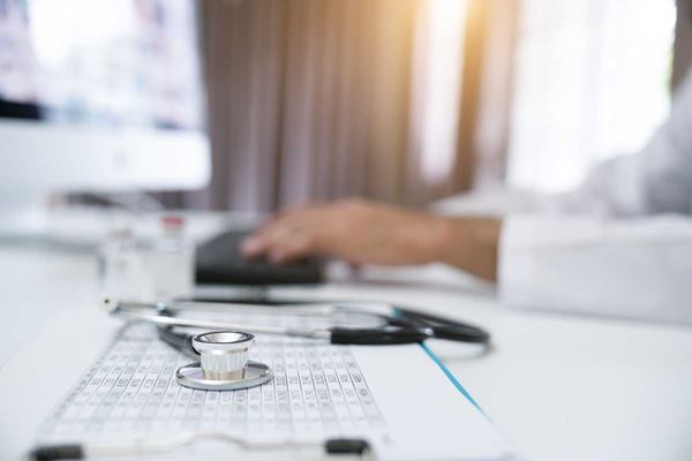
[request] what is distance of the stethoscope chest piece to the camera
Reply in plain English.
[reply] The distance from the camera to the stethoscope chest piece is 460 mm.
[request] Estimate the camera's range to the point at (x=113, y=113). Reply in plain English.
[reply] The camera is separated from the point at (x=113, y=113) by 1020 mm.
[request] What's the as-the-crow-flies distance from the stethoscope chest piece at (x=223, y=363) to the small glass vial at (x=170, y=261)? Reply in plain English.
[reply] distance from the stethoscope chest piece at (x=223, y=363) to the small glass vial at (x=170, y=261) is roughly 272 mm
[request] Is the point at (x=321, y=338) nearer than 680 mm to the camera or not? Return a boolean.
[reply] true
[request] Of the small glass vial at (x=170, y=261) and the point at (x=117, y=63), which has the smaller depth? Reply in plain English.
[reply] Checking the small glass vial at (x=170, y=261) against the point at (x=117, y=63), the one with less depth is the small glass vial at (x=170, y=261).
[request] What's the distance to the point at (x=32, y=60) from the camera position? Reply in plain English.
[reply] The depth of the point at (x=32, y=60) is 880 mm.
